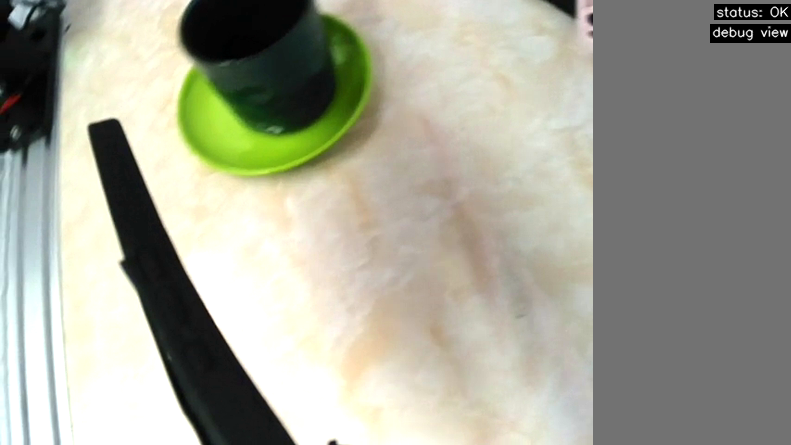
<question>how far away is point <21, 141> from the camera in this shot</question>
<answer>422 millimeters</answer>
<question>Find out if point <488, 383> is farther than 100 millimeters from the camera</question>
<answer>yes</answer>
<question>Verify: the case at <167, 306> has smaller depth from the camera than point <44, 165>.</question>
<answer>yes</answer>
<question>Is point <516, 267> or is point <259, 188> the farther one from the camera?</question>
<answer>point <259, 188></answer>
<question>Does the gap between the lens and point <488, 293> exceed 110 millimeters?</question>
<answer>yes</answer>
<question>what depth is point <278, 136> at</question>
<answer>333 millimeters</answer>
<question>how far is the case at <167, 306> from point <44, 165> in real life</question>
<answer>372 millimeters</answer>
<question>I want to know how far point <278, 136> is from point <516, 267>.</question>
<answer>180 millimeters</answer>
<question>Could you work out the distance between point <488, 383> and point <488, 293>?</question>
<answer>51 millimeters</answer>
